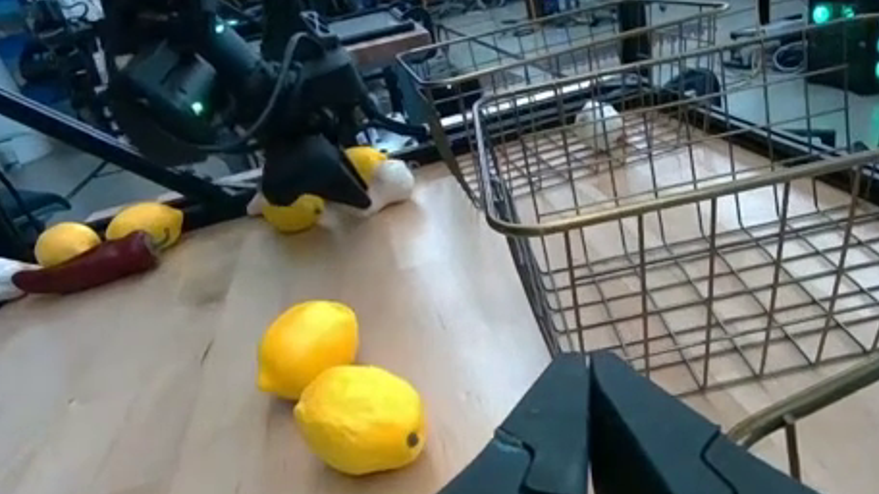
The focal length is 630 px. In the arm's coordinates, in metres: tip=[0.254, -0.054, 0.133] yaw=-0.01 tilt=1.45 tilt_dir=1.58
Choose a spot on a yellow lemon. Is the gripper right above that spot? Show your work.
Yellow lemon: pixel (359, 413)
Going straight down, the gripper lands: below the image
Gap right in the image: about -0.105 m
Gap up in the image: about 0.136 m
Image right, in the arm's axes = (cos(yaw), sin(yaw)) = (cos(-0.01), sin(-0.01)) = (1.000, -0.010)
Image up, in the arm's axes = (-sin(yaw), cos(yaw)) = (0.010, 1.000)
Move = gap right * image right + gap up * image up = -0.105 * (1.000, -0.010) + 0.136 * (0.010, 1.000) = (-0.104, 0.137) m
Target = tip + move = (0.254, -0.054) + (-0.104, 0.137) = (0.150, 0.083) m
Distance to move = sqrt((-0.104)^2 + 0.137^2) = 0.172 m
Lined up (within 0.02 m)? 0.172 >= 0.02, so no
